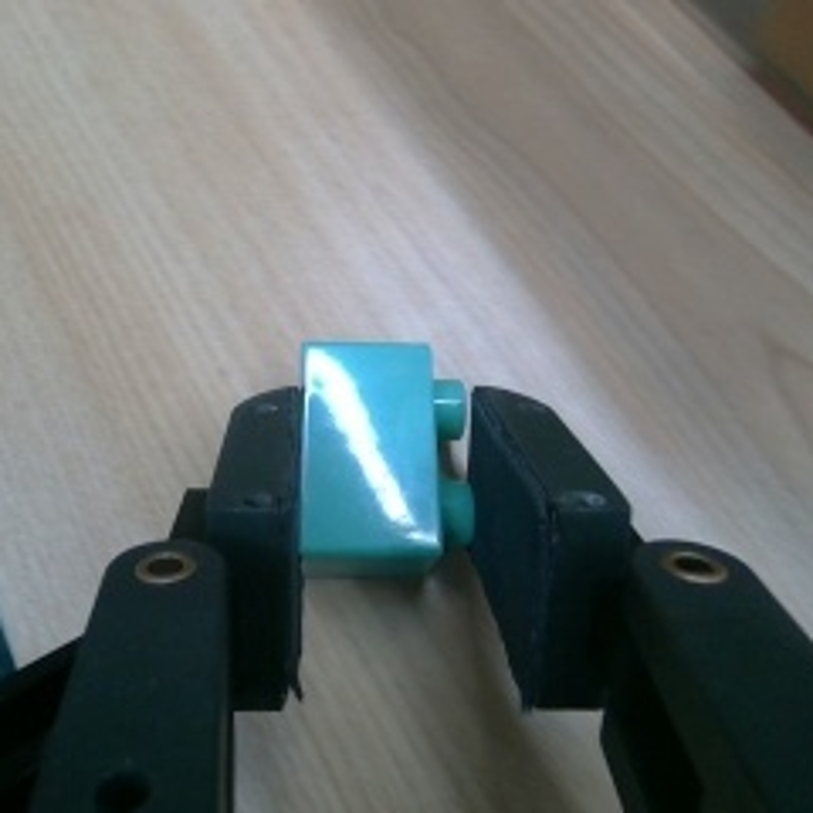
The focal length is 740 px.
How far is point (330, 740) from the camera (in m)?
0.103
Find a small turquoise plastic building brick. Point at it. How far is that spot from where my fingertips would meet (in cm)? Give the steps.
Where the fingertips would meet: at (384, 448), depth ~ 11.2 cm
Small turquoise plastic building brick: at (384, 513), depth ~ 8.7 cm
Forward = object depth - fingertip depth = 8.7 - 11.2 = -2.5 cm
Right of the fingertips ~ -0.2 cm
Down from the fingertips ~ 0.6 cm
Total distance = sqrt(forward**2 + right**2 + down**2) = sqrt((-2.5)**2 + (-0.2)**2 + 0.6**2) = 2.6 cm
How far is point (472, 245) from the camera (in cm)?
13.2
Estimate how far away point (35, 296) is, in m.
0.137
